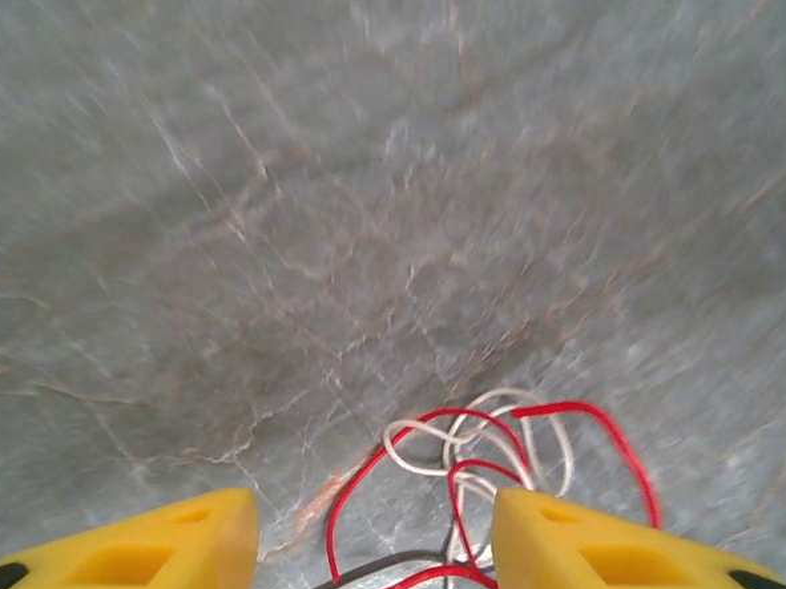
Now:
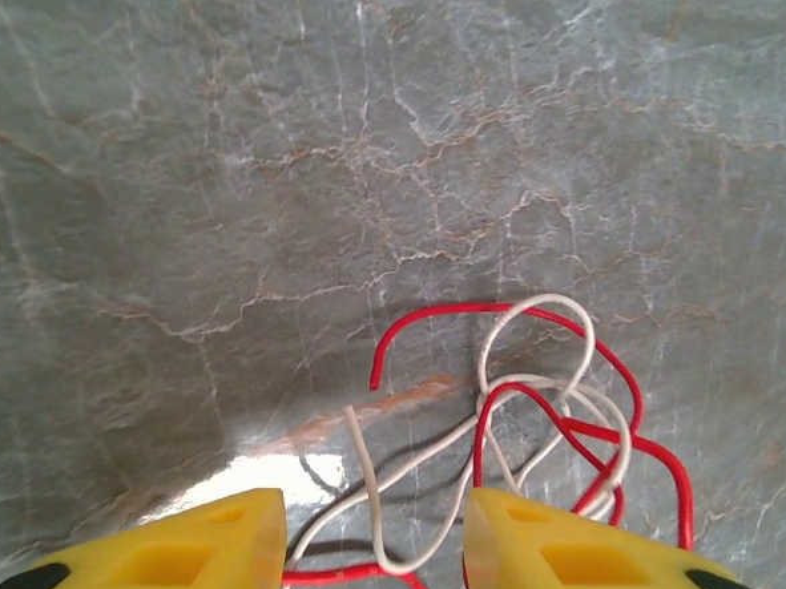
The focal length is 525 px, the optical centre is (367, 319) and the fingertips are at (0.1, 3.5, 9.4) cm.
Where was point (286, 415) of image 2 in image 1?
[310, 483]
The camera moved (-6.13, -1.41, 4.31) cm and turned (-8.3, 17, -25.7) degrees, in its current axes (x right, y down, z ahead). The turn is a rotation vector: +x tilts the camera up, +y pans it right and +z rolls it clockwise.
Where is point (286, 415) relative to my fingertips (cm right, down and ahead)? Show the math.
Same point in image 1: (310, 483)
Lens distortion: small
Corrected for the turn = (310, 483) rotated by (8.3, -17, 25.7) degrees = (96, 337)
Disparity in x = 96 − 286 = -190 px
Pixels from centre = 96 − 367 = -271 px
Depth = (focal length × move right − pixels from centre × move ahead) / disparity = (525 × (-6.13) − (-271) × 4.31) / (-190) = (-3218.25 − (-1168.01)) / (-190) = -2050.24 / (-190) = 10.8 cm
Right of the camera = (x − centre x) × depth / focal length = (286 − 367) × 10.8 / 525 = -1.7 cm
Down from the camera = (y − centre y) × depth / focal length = (415 − 319) × 10.8 / 525 = 2.0 cm
Offset = (right, down, depth) − fingertips = (-1.7, 2.0, 10.8) − (0.1, 3.5, 9.4) = (-1.8, -1.5, 1.4) cm
Between the fingers? no
